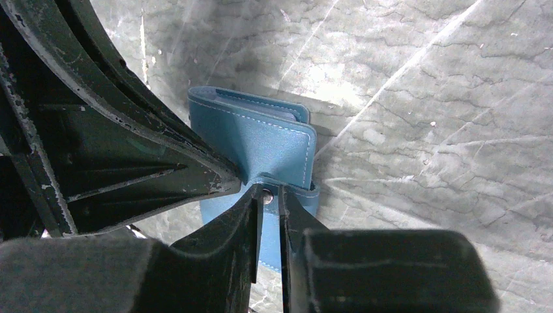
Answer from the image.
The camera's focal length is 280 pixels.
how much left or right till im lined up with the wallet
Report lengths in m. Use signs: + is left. +0.008
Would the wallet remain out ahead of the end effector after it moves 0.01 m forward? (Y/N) Y
